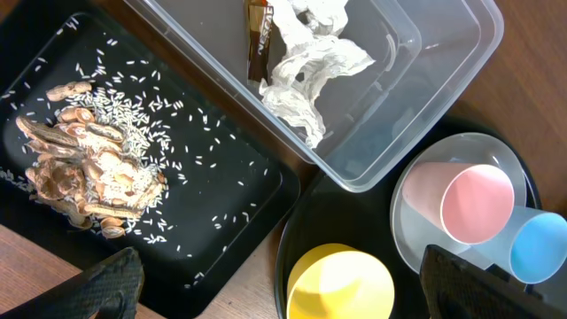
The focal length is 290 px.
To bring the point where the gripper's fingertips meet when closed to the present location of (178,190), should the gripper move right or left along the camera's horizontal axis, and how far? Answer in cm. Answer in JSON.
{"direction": "left", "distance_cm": 10.8}

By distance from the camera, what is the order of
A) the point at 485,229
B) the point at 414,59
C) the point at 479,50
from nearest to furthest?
1. the point at 479,50
2. the point at 485,229
3. the point at 414,59

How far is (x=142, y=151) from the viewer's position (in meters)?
0.281

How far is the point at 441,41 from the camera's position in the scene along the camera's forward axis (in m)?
0.278

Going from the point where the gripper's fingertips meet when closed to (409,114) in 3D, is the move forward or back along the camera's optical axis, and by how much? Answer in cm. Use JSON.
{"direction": "forward", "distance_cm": 15.2}

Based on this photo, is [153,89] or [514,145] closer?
[153,89]

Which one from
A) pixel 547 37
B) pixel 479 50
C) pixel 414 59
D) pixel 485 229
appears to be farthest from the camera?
pixel 547 37

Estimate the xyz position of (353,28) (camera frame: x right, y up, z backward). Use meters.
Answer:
(0.073, 0.141, -0.306)

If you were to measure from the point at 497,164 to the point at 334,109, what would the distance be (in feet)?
0.745

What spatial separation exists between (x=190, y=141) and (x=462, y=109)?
1.071 ft

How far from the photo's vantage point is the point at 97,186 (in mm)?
274

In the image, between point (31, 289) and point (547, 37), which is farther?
point (547, 37)

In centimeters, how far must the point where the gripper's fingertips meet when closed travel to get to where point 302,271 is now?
22.0

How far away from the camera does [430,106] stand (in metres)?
0.233

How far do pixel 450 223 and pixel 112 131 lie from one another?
0.335 meters

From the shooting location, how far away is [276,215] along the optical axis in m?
0.308

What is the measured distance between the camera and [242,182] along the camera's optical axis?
0.308 m

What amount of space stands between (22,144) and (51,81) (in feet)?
0.210

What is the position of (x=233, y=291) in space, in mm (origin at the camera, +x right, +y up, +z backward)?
(-59, -150, -326)

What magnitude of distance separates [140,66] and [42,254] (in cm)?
20.5

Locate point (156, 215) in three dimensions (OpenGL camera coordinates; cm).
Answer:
(-13.2, -5.6, -29.4)

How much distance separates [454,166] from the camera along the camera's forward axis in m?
0.279

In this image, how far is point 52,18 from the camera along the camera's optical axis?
246mm

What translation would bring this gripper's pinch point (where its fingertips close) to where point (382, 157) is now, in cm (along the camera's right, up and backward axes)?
(7.9, 3.6, -13.7)

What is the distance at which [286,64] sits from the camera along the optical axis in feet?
0.817

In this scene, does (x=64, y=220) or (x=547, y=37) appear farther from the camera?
(x=547, y=37)

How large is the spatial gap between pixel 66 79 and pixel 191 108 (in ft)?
0.365
